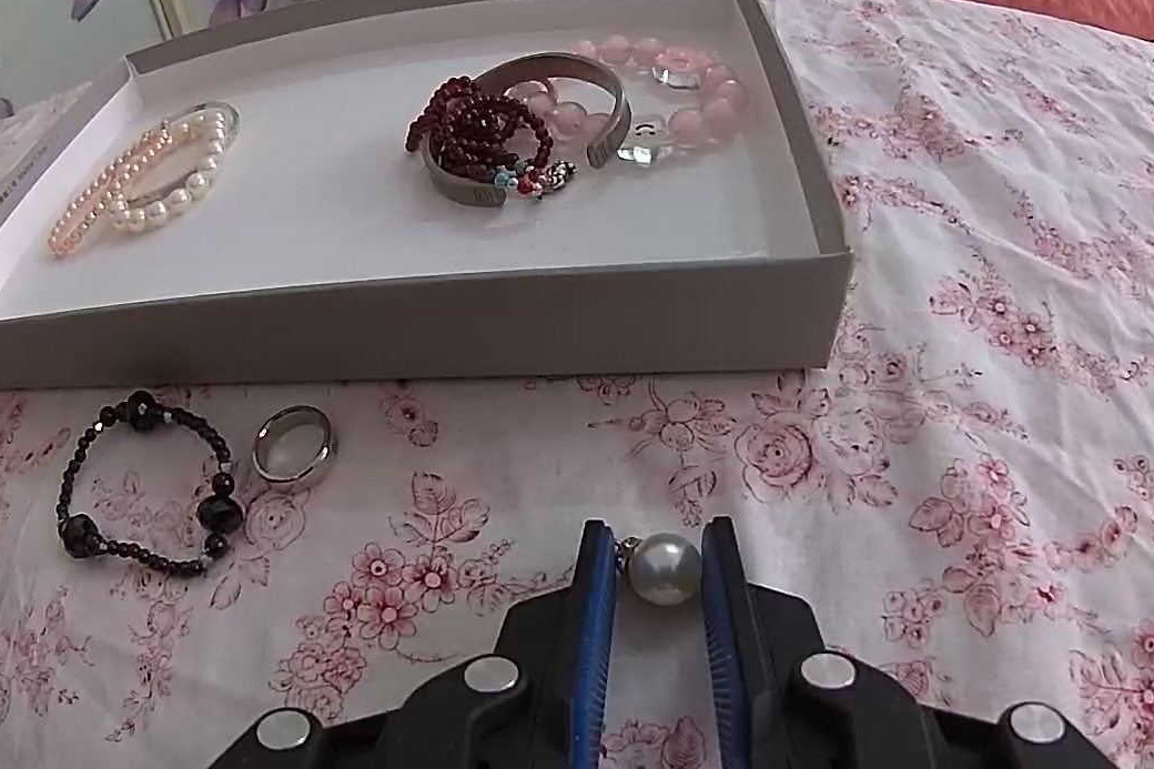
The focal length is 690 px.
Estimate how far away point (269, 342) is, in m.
0.141
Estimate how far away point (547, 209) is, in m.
0.197
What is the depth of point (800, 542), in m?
0.132
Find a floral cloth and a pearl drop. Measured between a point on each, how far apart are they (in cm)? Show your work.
Floral cloth: at (1150, 444), depth ≈ 14.2 cm
Pearl drop: at (662, 569), depth ≈ 12.0 cm
Gap in the image plane ≈ 12.6 cm
Depth gap = 14.2 - 12.0 = 2.2 cm
Distance = √(gap in the image plane² + depth gap²) = √(12.6² + 2.2²) = 12.8 cm
